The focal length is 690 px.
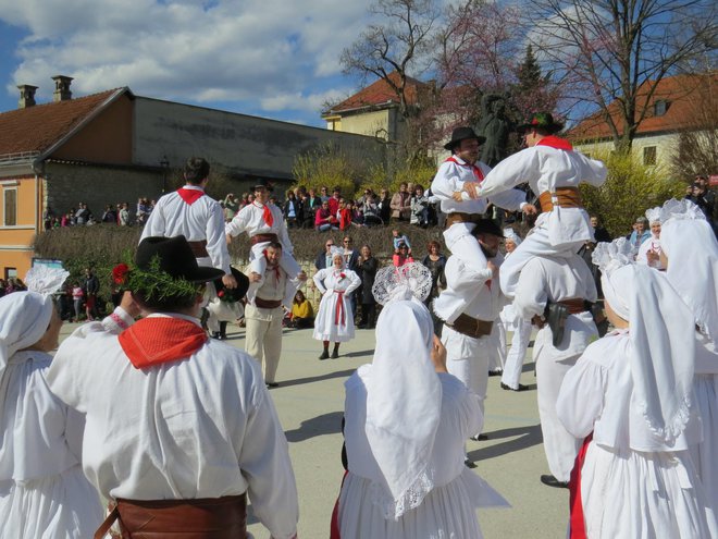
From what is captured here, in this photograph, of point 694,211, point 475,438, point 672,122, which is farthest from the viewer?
point 672,122

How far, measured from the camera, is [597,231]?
12914mm

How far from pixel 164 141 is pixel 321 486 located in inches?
1164

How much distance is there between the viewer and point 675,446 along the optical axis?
2863 mm

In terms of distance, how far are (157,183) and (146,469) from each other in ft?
102

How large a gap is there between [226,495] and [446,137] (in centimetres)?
2636

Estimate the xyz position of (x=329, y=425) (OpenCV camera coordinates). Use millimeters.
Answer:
(-293, 1522, 6730)

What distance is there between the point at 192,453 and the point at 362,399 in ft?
2.67

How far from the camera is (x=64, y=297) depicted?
20.8 metres

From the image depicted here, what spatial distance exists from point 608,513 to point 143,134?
31.4m

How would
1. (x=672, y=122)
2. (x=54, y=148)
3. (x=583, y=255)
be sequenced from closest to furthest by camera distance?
(x=583, y=255), (x=54, y=148), (x=672, y=122)

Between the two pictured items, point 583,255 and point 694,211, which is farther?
point 583,255

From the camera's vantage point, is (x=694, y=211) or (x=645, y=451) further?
(x=694, y=211)

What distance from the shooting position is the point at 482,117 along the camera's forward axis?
8328mm

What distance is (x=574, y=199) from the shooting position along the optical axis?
4.99 metres

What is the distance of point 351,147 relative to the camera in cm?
3766

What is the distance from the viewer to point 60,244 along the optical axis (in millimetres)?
24469

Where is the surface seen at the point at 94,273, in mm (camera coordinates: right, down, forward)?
(-8355, 137, 21703)

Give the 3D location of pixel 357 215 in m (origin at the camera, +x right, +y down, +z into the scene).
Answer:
(-0.04, -1.42, 17.95)

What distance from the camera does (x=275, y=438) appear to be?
7.85ft

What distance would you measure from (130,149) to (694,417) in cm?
3116

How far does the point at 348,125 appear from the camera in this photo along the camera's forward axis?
44.2 meters

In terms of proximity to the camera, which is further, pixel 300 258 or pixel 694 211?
pixel 300 258
